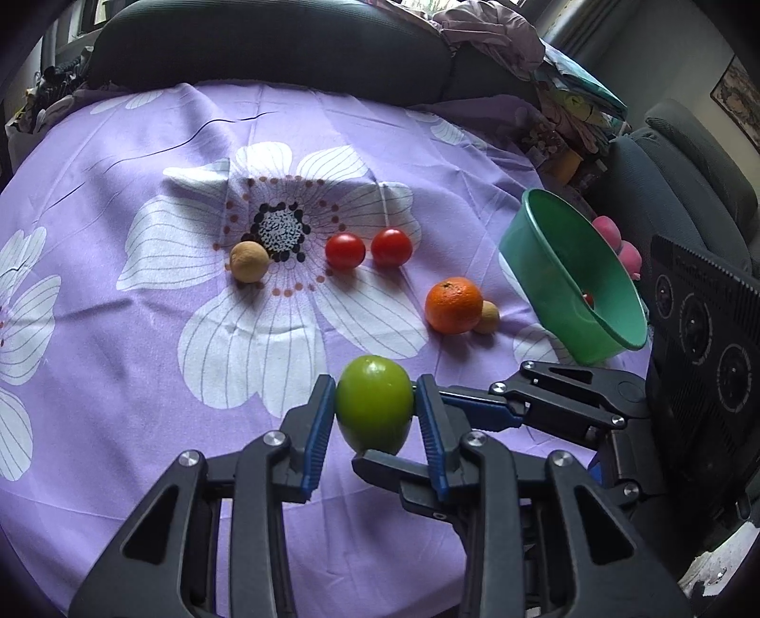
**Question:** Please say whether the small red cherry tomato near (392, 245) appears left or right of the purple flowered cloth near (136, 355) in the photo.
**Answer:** Right.

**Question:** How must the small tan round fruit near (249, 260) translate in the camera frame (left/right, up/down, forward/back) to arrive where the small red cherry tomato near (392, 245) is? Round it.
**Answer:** Right: 9 centimeters, up: 2 centimeters, forward: 5 centimeters.

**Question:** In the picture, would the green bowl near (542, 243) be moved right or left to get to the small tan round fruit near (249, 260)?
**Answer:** Left.

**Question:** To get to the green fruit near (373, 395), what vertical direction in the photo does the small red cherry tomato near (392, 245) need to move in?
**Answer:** Down.

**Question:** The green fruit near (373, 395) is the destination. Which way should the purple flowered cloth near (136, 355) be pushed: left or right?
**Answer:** Right.

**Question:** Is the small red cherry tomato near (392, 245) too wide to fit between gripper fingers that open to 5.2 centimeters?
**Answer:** Nope.

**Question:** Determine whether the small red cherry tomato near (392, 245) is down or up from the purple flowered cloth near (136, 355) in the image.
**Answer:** Up.

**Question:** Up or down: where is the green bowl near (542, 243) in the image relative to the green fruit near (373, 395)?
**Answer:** Up.

